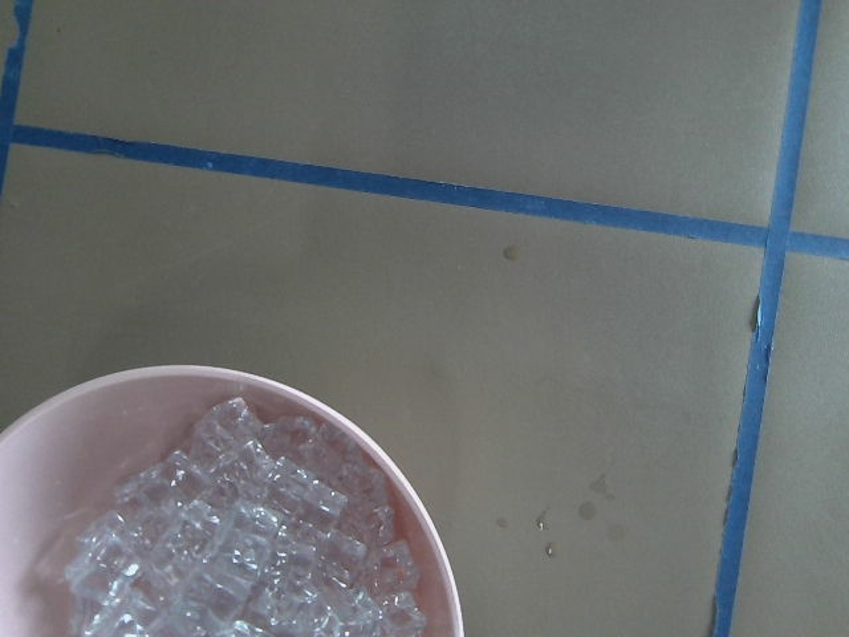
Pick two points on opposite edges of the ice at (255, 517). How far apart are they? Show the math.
True size ≈ 13.5 cm
Endpoints: (98, 517), (393, 517)
Size in the image = 393 - 98 = 295 px
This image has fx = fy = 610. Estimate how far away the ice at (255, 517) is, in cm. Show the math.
Distance = focal length · true size / size in the image = 610 · 13.5 / 295 = 27.9 cm
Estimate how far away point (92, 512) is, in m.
0.284
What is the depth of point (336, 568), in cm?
27.0
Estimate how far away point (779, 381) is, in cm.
30.3
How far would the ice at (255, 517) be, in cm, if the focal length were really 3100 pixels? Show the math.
Distance = focal length · true size / size in the image = 3100 · 13.5 / 295 = 141.9 cm
